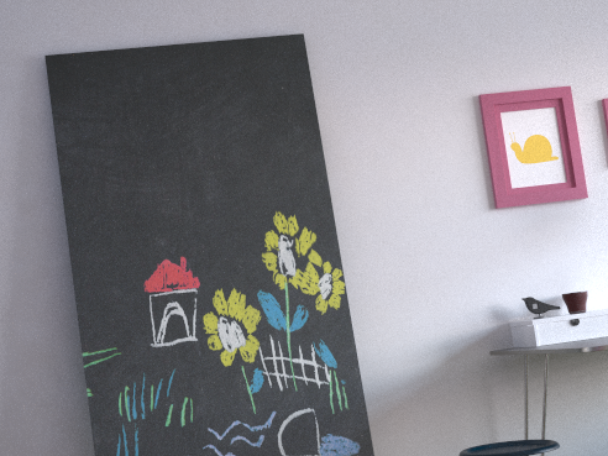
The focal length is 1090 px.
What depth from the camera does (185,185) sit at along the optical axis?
3878mm

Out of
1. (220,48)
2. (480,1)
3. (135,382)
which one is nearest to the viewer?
(135,382)

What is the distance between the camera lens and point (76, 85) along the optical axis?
3.87 m

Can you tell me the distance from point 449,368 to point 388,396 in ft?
0.84

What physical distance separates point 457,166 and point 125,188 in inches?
50.1

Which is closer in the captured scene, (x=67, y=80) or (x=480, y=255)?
(x=67, y=80)

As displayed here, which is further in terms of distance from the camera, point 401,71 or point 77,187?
point 401,71

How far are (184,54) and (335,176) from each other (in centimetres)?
71

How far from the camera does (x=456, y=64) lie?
4.27 meters

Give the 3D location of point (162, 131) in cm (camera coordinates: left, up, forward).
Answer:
(51, 35, 391)

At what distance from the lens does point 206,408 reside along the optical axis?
12.2ft

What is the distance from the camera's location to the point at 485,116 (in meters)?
4.25

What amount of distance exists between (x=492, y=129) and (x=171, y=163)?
125 centimetres

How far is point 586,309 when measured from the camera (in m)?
4.26

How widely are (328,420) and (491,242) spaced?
3.17 feet

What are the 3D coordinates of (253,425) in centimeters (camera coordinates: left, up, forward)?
(17, -68, 374)

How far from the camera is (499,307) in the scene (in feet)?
13.7

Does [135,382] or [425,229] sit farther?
[425,229]

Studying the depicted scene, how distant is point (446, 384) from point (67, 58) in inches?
72.1

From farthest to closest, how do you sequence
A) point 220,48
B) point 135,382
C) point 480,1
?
1. point 480,1
2. point 220,48
3. point 135,382

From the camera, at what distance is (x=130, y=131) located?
3879 mm

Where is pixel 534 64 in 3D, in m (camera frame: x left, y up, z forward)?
(-0.89, 0.63, 4.34)

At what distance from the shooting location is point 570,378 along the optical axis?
13.8 ft
